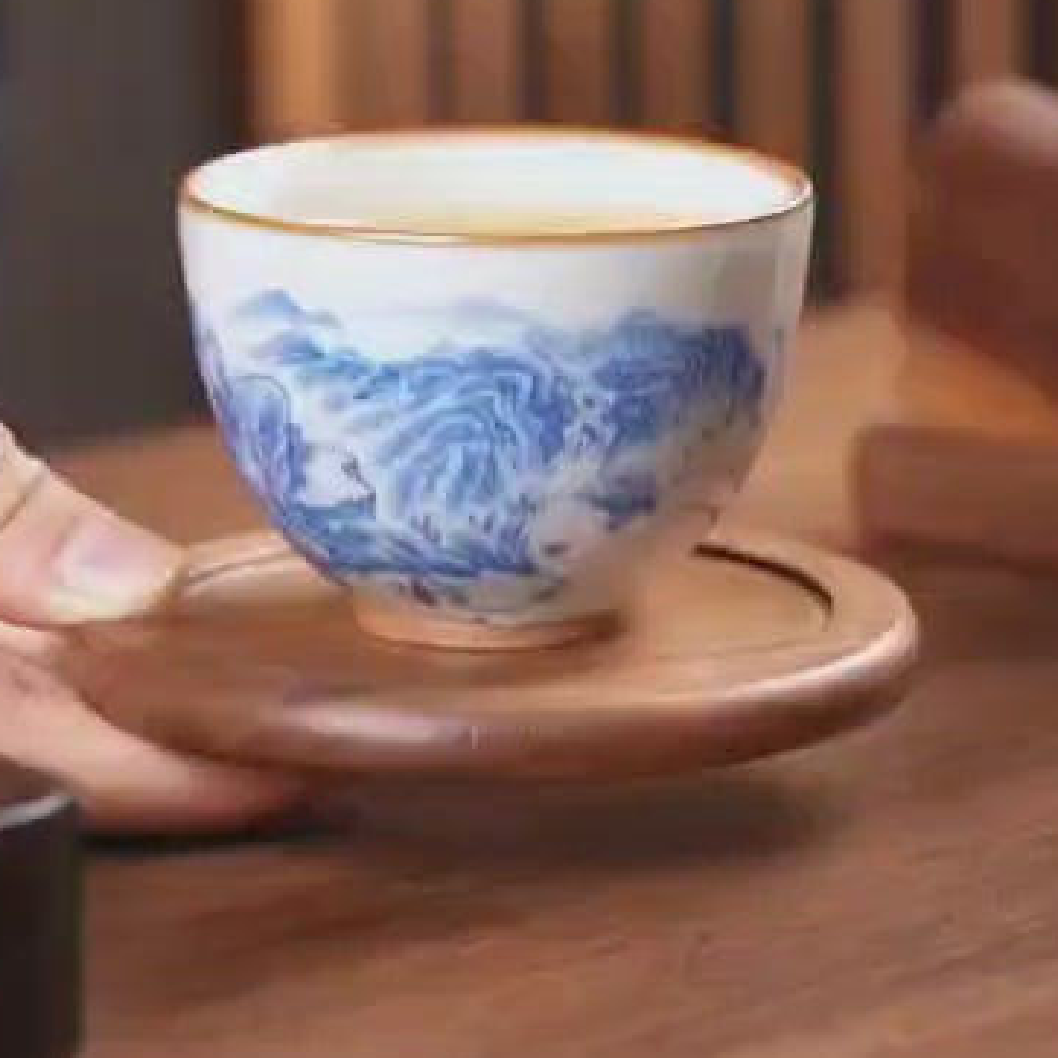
Q: What's the real length of the wooden coaster at <529, 703>, longest dimension, in inches?
A: 3.7
Q: Estimate the camera's range to the wooden coaster at <529, 703>. Use inches.
A: 29.9
Q: Can you estimate how wide the blue and white teacup at <491, 357> actually is, in inches?
A: 2.6
Q: Estimate depth: the blue and white teacup at <491, 357>. Use inches.
A: 30.1
